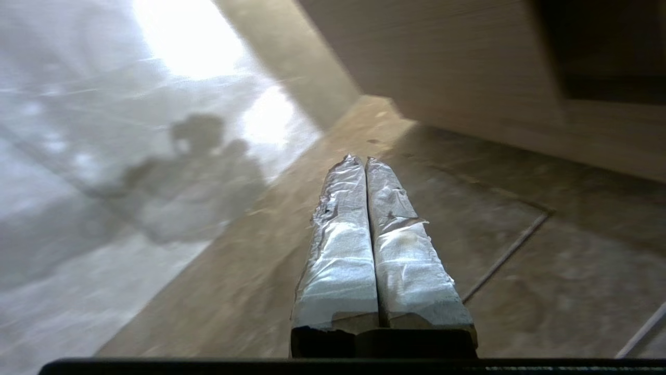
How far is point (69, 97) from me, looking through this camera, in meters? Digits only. 0.485
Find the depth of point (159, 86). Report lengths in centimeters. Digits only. 52.5
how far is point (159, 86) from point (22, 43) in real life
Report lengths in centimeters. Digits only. 16.9
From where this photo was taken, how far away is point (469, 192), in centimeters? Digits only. 32.1
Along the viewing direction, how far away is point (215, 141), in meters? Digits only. 0.586
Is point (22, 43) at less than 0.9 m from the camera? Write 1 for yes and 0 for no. 1
